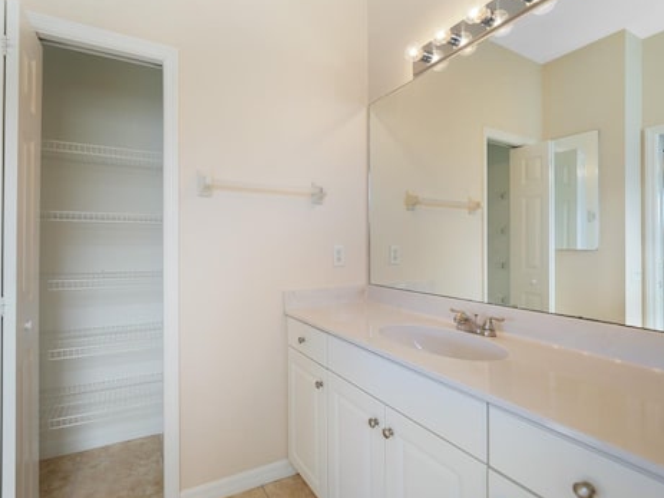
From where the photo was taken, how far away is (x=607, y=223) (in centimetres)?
116

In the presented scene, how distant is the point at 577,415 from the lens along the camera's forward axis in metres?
0.74

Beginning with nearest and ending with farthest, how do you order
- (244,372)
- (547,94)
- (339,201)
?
(547,94) < (244,372) < (339,201)

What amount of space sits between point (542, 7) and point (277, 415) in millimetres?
2028

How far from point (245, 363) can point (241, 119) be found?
3.89 ft

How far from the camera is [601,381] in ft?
3.19

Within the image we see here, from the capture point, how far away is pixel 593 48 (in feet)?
3.92

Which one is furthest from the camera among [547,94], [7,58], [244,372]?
[244,372]

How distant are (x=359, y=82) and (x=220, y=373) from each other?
1.75 metres

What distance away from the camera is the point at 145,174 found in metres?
1.93

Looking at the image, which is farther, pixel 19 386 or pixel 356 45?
pixel 356 45

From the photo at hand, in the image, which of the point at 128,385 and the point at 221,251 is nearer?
the point at 221,251

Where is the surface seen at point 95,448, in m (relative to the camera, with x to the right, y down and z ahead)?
(-1.41, 1.18, 1.84)

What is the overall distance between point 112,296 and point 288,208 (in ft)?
3.96

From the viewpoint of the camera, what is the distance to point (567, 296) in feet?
4.08

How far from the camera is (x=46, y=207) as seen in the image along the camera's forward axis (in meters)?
1.68

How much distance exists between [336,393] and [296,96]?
1.44m

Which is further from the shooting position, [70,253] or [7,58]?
[70,253]

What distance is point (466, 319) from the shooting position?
4.60 ft

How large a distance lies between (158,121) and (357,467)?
212 centimetres

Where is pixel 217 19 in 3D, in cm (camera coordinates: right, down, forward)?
(-56, -109, 150)

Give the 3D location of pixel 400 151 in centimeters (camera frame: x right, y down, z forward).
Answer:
(35, -53, 186)

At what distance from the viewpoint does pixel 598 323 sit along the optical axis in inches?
45.2
